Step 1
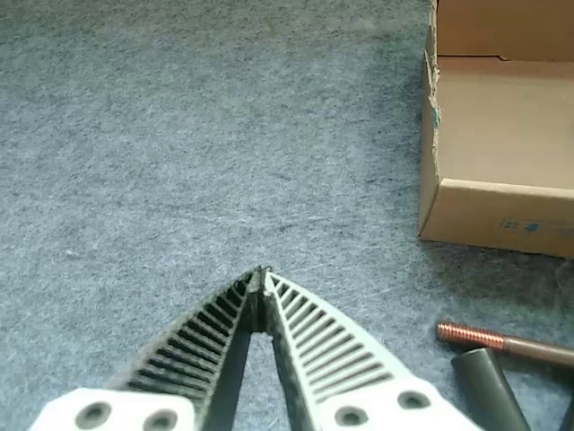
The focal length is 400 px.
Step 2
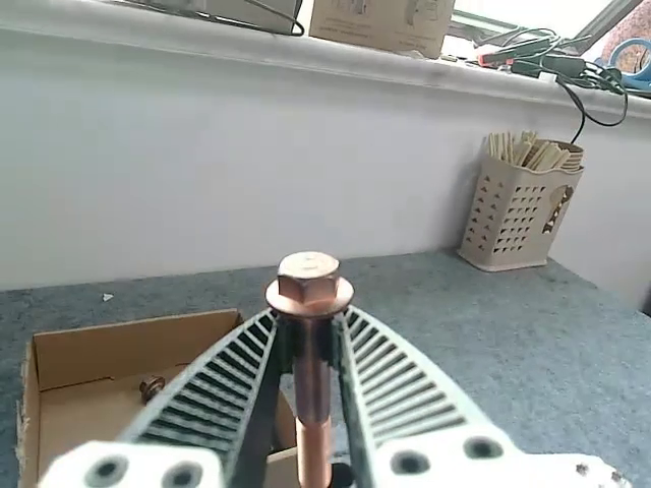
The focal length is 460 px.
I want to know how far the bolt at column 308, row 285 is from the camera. About 10.4cm
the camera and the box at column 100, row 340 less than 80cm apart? Yes
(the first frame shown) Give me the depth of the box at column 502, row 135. About 24.3cm
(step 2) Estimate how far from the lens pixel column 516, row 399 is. About 42.9cm
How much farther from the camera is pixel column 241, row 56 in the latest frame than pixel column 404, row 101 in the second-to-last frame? 15.5cm
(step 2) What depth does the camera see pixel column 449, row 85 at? About 55.3cm
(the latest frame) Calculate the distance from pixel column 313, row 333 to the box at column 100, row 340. About 29.1cm
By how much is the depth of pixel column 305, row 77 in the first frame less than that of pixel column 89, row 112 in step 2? 11.3cm
